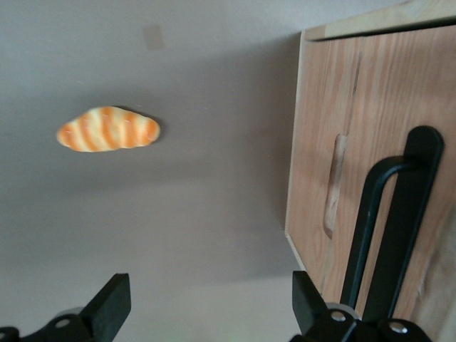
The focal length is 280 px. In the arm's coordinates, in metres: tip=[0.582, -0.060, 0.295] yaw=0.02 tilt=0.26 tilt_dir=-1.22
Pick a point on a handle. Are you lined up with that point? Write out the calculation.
Handle: at (417, 167)
Spot straight below the gripper: (204, 135)
Error right in the image: about 0.138 m
Error up in the image: about 0.045 m (measured in the arm's xy plane; from this camera angle, the point appears below the landing spot)
Image right, in the arm's axes = (cos(yaw), sin(yaw)) = (cos(0.02), sin(0.02)) = (1.000, 0.020)
Image up, in the arm's axes = (-sin(yaw), cos(yaw)) = (-0.020, 1.000)
Move = error right * image right + error up * image up = 0.138 * (1.000, 0.020) + 0.045 * (-0.020, 1.000) = (0.137, 0.048) m
New position = tip + move = (0.582, -0.060) + (0.137, 0.048) = (0.719, -0.012) m
Distance to move = sqrt(0.137^2 + 0.048^2) = 0.145 m
Lined up (within 0.02 m)? 0.145 >= 0.02, so no
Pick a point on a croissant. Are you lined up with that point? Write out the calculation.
Croissant: at (105, 128)
Spot straight below the gripper: (204, 135)
Error right in the image: about -0.136 m
Error up in the image: about 0.024 m
Image right, in the arm's axes = (cos(yaw), sin(yaw)) = (cos(0.02), sin(0.02)) = (1.000, 0.020)
Image up, in the arm's axes = (-sin(yaw), cos(yaw)) = (-0.020, 1.000)
Move = error right * image right + error up * image up = -0.136 * (1.000, 0.020) + 0.024 * (-0.020, 1.000) = (-0.136, 0.021) m
New position = tip + move = (0.582, -0.060) + (-0.136, 0.021) = (0.446, -0.039) m
Distance to move = sqrt((-0.136)^2 + 0.021^2) = 0.138 m
Lined up (within 0.02 m)? 0.138 >= 0.02, so no
